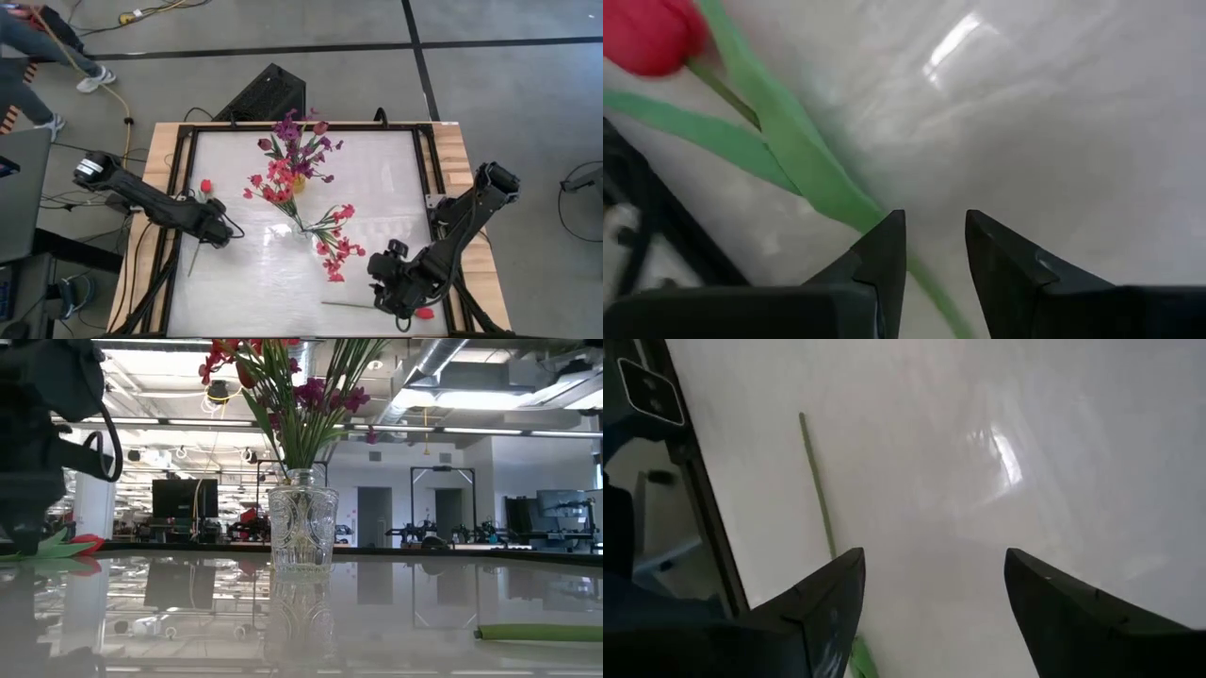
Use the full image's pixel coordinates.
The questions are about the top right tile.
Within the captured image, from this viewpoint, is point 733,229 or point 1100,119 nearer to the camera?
point 1100,119

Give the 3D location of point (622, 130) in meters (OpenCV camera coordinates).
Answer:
(-0.122, -0.018, 0.129)

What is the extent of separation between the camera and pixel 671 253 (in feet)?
0.432

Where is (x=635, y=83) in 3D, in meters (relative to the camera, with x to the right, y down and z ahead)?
(-0.110, -0.036, 0.122)

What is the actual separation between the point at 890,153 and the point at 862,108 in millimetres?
21

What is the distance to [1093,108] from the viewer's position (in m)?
0.101

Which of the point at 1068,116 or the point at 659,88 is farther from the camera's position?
the point at 659,88

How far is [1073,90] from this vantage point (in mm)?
101

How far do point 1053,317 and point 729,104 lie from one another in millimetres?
132

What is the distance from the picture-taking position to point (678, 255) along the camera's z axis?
0.132m

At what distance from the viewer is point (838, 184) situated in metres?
0.119

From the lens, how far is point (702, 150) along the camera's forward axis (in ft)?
0.426

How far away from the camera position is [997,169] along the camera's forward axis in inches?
4.36

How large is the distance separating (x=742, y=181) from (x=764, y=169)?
1.3 cm

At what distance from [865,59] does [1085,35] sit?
75 mm

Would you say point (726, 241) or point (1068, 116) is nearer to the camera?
point (1068, 116)

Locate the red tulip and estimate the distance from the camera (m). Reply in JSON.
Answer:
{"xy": [645, 35], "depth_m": 0.106}

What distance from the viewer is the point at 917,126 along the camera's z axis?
114 millimetres
